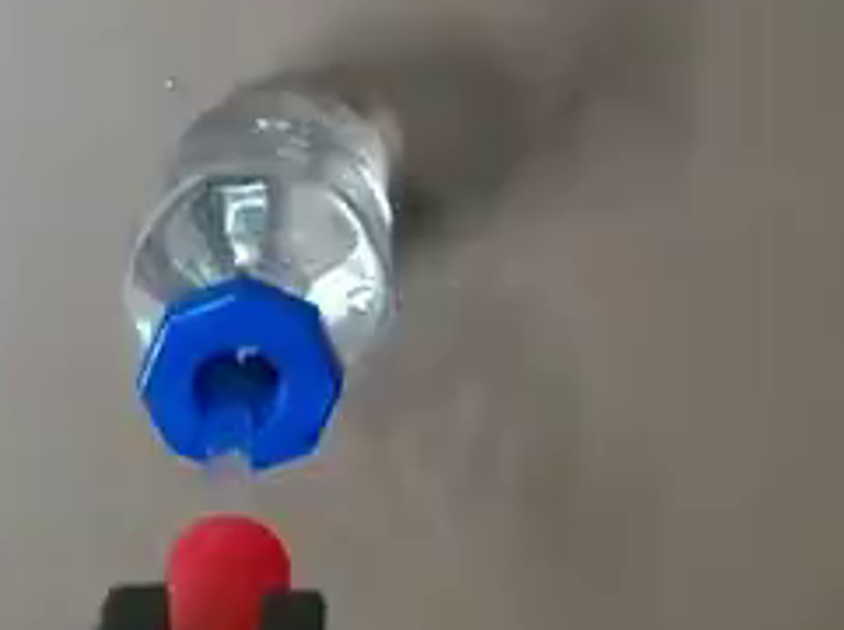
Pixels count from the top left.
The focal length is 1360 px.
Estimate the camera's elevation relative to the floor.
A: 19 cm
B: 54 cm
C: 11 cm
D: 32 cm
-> D
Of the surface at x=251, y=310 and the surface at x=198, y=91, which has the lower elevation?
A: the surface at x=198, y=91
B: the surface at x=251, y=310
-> A
